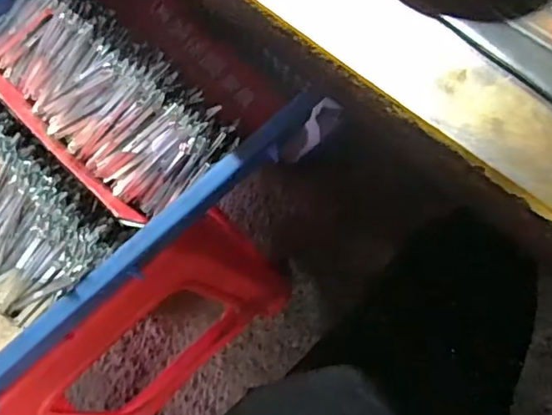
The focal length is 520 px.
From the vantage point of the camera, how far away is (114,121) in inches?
15.65

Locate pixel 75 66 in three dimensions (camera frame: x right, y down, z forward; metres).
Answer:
(-0.173, -0.122, 0.427)

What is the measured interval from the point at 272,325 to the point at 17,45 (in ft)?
1.952

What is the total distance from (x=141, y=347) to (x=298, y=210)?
35.3 centimetres

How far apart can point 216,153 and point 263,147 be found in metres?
0.038

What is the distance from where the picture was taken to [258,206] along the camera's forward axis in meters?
0.908

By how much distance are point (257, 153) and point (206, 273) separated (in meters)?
0.184

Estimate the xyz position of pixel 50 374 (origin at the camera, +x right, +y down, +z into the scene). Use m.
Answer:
(-0.193, 0.140, 0.448)

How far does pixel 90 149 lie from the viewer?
0.412m

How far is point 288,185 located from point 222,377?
1.087ft

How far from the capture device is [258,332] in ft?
2.885

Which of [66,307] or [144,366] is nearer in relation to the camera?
[66,307]

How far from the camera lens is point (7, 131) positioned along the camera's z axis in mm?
409

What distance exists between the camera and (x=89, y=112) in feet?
1.335

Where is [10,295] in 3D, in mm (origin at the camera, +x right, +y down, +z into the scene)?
(-199, 64, 385)

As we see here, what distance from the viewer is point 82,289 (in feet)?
1.173

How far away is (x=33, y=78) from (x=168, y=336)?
1.848 ft

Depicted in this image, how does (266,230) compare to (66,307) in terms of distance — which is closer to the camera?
(66,307)

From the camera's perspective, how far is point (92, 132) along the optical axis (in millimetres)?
409

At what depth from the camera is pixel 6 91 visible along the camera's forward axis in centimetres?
43.0
